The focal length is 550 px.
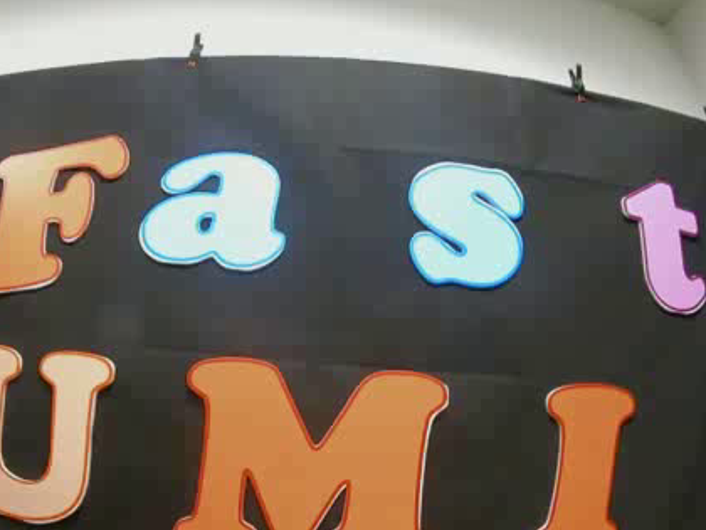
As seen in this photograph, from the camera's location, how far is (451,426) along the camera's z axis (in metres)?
0.725

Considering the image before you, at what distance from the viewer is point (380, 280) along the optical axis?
81.7cm

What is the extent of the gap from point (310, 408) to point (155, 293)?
1.020 ft

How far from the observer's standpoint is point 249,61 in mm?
1017

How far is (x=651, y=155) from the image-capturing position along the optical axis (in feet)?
3.117

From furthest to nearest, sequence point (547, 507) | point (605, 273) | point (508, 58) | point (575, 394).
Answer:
point (508, 58)
point (605, 273)
point (575, 394)
point (547, 507)

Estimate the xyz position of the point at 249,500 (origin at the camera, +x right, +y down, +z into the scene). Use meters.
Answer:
(-0.137, 0.365, 0.675)

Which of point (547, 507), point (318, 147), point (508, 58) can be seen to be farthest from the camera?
point (508, 58)

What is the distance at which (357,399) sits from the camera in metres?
0.732

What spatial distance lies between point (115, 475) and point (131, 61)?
3.028 feet

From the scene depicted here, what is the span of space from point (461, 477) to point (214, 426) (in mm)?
355

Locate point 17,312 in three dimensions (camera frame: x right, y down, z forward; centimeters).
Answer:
(-55.1, 7.0, 78.9)

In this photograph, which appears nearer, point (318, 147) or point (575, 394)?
point (575, 394)

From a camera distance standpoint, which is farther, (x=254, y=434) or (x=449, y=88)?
(x=449, y=88)

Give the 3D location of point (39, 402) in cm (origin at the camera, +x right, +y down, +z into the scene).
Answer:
(-48.4, 23.0, 72.7)

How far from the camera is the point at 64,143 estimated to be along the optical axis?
36.80 inches

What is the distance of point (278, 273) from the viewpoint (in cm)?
81.8

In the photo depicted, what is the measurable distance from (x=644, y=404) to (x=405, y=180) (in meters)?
0.556

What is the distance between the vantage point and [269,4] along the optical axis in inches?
51.53

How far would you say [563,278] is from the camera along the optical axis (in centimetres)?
83.0

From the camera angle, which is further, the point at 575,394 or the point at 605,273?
the point at 605,273

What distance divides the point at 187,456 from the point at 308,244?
1.319 ft

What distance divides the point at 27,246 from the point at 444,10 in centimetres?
126.2
